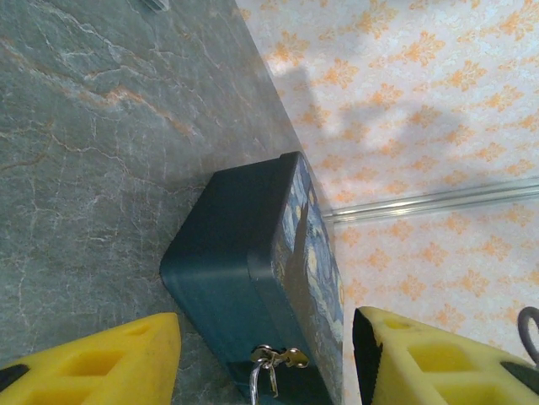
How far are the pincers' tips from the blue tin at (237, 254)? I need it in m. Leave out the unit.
0.085
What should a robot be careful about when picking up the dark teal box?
It should grip the box by its sides and avoid snagging the metal clasp on the front.
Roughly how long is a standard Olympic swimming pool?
50 metres
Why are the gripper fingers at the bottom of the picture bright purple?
They aren't purple; the gripper fingers are yellow.
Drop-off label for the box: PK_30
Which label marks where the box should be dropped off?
PK_30
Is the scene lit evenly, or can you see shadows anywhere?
The lighting is uneven, with soft shadows falling across the patterned surface.
